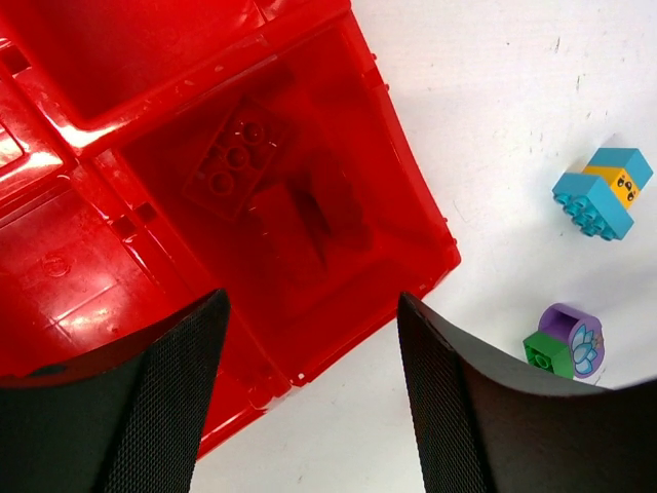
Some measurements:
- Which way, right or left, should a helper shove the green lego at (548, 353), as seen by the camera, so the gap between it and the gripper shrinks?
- left
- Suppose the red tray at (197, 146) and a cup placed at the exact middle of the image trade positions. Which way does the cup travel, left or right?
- left
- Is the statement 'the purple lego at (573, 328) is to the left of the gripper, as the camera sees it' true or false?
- false
